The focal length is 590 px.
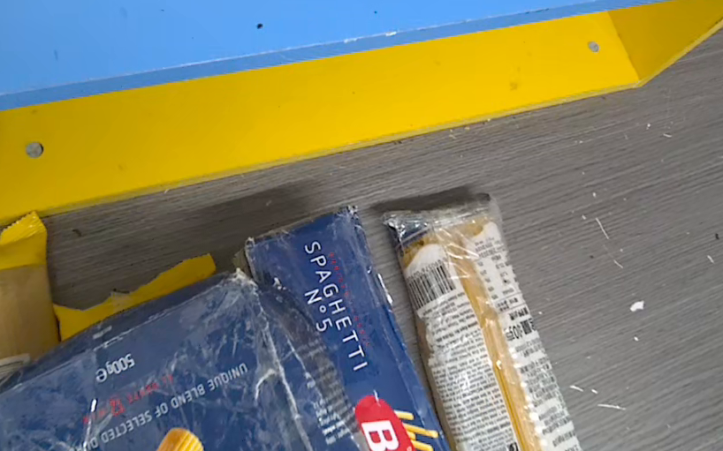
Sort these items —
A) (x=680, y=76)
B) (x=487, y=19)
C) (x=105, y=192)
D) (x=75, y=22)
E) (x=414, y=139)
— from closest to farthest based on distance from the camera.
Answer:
1. (x=75, y=22)
2. (x=487, y=19)
3. (x=105, y=192)
4. (x=414, y=139)
5. (x=680, y=76)

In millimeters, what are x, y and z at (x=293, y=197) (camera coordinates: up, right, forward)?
(19, -47, 396)

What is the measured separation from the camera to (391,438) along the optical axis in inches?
12.07

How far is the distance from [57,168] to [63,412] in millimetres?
155

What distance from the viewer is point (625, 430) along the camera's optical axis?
1.370 ft

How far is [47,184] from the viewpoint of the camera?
0.342m

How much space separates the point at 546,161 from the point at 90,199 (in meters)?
0.326

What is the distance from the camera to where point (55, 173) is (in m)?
0.344

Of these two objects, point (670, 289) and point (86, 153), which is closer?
point (86, 153)

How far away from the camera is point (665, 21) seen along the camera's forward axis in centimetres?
46.1

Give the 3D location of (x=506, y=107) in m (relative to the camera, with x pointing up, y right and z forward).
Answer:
(0.085, 0.108, 0.451)

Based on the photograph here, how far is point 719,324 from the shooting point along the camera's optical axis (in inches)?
18.21

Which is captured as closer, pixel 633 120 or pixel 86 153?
pixel 86 153

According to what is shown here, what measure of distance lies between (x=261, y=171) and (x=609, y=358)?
26.9 cm

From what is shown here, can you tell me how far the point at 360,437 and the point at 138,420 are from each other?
0.094 m

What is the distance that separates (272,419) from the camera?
9.53 inches

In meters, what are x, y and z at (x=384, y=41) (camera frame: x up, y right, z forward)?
(0.084, 0.010, 0.284)

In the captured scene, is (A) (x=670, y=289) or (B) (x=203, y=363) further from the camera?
(A) (x=670, y=289)

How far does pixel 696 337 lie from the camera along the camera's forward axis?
45.3 cm

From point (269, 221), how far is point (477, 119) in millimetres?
175

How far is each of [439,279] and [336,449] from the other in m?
0.157

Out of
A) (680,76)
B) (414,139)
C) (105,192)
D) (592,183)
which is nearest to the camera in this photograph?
(105,192)

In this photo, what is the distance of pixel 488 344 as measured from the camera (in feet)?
1.227
